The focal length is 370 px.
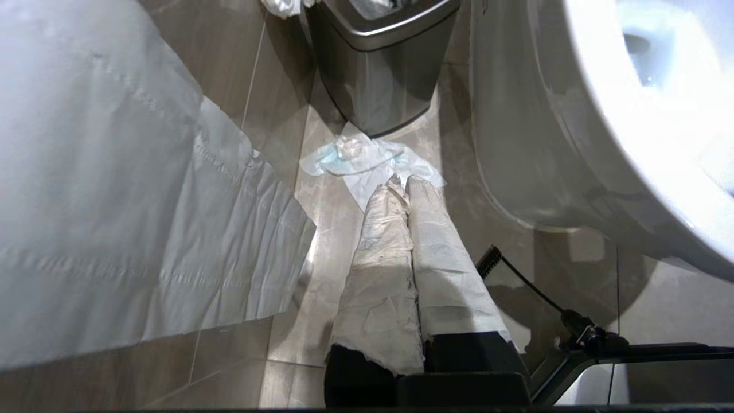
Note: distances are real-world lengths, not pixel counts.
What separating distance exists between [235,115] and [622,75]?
15.09 inches

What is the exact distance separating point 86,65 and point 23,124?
0.023 m

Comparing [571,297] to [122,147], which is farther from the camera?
[571,297]

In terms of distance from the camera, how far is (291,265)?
337 mm

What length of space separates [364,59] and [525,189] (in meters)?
0.345

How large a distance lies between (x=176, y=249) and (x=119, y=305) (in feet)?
0.113

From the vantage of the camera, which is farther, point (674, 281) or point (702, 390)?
point (674, 281)

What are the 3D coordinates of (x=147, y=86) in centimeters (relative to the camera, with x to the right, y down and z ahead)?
(-7.1, -4.0, 12.1)

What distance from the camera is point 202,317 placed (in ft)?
0.599

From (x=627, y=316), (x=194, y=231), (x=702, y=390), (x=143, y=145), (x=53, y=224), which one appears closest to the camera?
(x=53, y=224)

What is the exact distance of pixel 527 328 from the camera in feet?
2.148

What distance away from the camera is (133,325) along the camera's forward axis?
130 mm

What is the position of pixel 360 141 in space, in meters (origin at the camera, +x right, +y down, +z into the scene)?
(-0.010, -0.129, 0.721)

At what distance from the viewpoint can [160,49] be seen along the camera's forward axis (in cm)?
12.6

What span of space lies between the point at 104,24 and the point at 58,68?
0.019m

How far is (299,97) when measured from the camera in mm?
687

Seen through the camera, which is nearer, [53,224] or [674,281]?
[53,224]

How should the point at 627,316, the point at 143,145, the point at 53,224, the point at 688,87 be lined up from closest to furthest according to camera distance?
the point at 53,224, the point at 143,145, the point at 688,87, the point at 627,316

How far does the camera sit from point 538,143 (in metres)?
0.503

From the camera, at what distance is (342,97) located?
0.662 m

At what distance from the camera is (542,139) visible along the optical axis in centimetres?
46.7

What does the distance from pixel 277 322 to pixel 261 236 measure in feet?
1.486

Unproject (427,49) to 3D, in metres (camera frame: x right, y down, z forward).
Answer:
(0.087, -0.224, 0.521)
